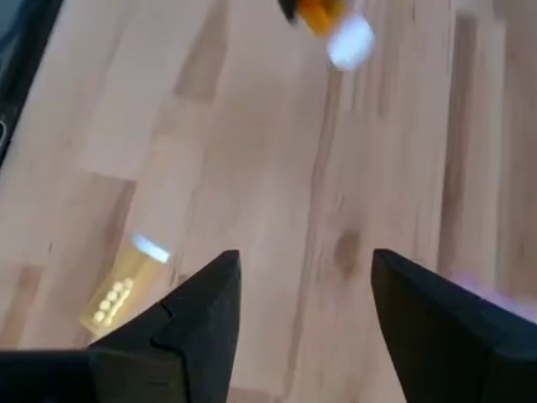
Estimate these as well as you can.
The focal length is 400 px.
open gripper how much for the yellow bottle at (x=140, y=260)? 2.5 cm
How far back from the lens is the yellow bottle at (x=140, y=260)? 27.0 cm
What would a ruler say the yellow bottle at (x=140, y=260) is, lengthwise? 6.8 cm
